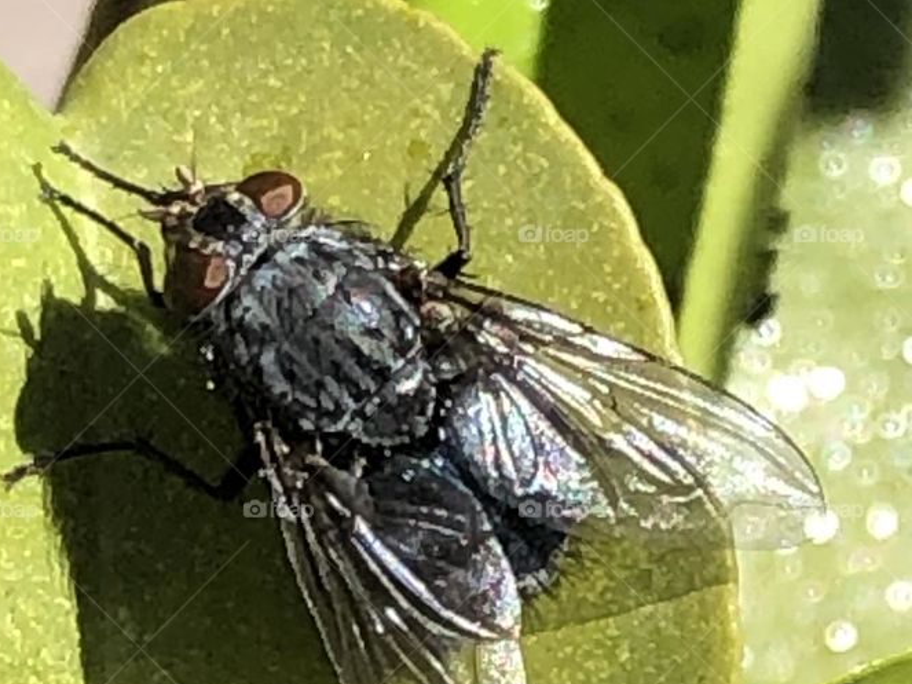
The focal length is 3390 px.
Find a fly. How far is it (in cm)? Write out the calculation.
Pixel: (435, 460)
Edges: (62, 143), (548, 586)
Span in the image = √((548 − 62)² + (586 − 143)²) = 658 px
Actual span ≈ 1.3 cm
Depth = focal length × actual span / span in the image = 3390 × 1.3 / 658 = 6.7 cm
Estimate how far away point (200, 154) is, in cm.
5.9
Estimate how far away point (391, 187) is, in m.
0.059
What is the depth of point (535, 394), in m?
0.074
